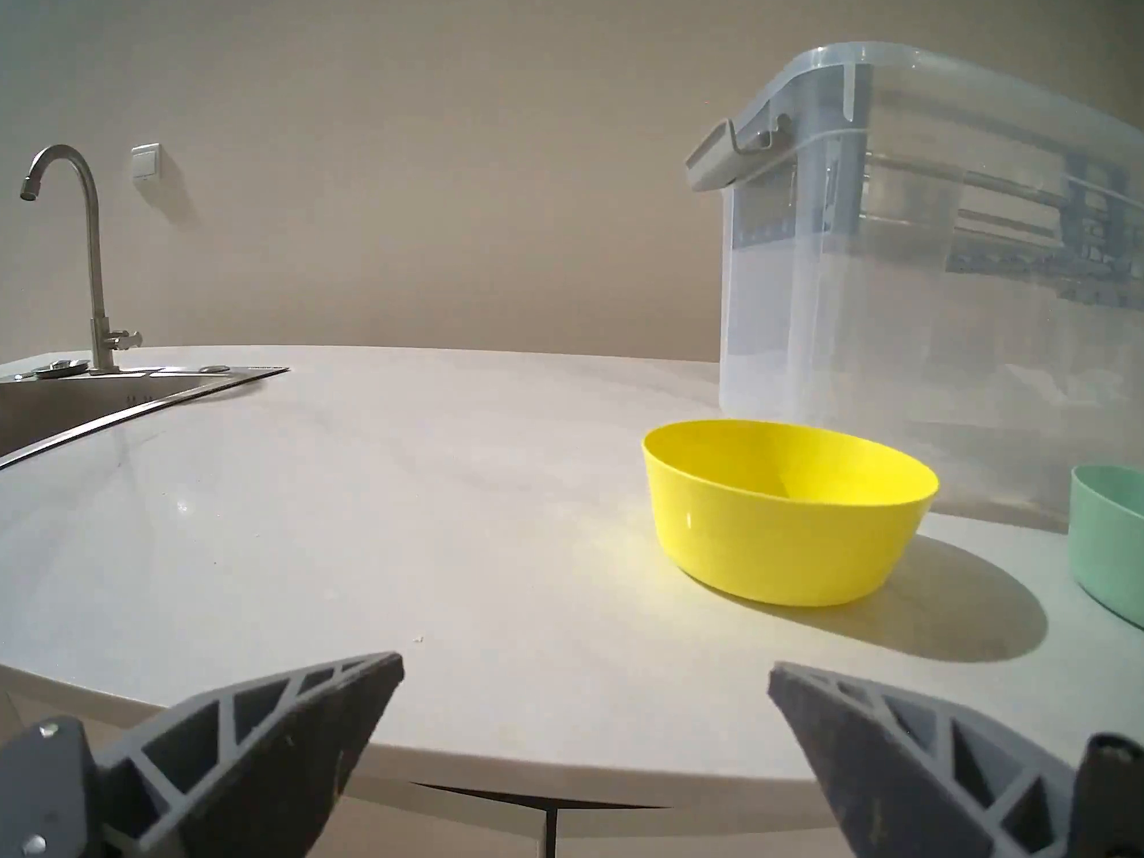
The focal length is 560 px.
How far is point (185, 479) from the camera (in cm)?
30.3
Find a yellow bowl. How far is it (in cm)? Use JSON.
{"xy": [785, 528], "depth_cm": 17.9}
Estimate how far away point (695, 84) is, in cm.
96.1
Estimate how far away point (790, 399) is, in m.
0.338
